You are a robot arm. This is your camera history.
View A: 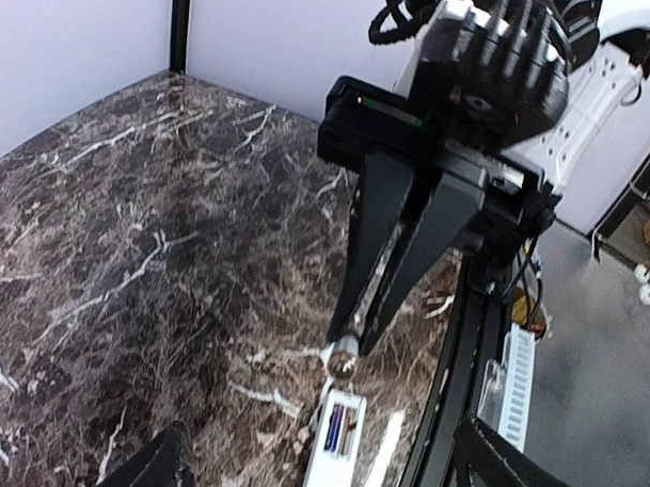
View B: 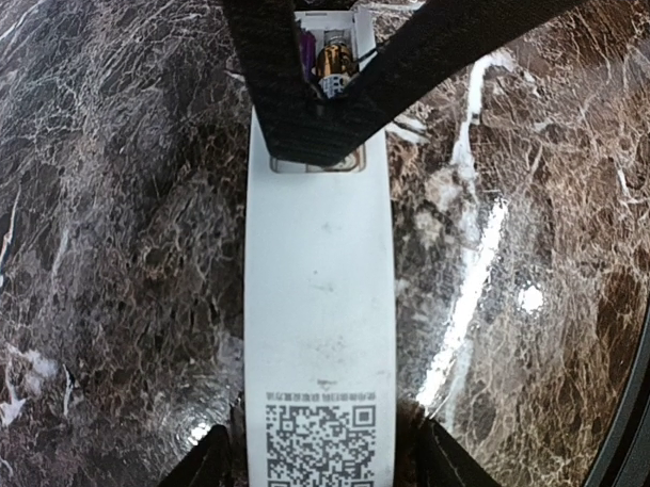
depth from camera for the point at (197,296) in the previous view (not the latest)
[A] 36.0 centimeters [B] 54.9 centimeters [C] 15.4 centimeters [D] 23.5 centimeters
[A] 36.0 centimeters
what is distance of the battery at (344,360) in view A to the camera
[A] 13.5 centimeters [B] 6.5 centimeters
[A] 13.5 centimeters
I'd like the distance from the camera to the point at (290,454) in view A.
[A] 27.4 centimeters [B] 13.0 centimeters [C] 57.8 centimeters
[A] 27.4 centimeters
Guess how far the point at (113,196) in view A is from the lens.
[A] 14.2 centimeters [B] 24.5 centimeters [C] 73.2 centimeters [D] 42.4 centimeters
[D] 42.4 centimeters
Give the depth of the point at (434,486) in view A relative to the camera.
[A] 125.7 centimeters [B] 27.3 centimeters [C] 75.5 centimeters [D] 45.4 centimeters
[B] 27.3 centimeters
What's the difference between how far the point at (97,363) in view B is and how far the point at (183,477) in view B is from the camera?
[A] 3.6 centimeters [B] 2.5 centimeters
[A] 3.6 centimeters
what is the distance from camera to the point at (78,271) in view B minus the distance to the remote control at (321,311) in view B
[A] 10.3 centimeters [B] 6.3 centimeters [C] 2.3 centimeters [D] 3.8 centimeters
[C] 2.3 centimeters
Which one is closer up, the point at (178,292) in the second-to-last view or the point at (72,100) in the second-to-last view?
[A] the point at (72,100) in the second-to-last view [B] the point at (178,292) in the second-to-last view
[B] the point at (178,292) in the second-to-last view
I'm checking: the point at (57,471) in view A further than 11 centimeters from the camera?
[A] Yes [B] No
[A] Yes
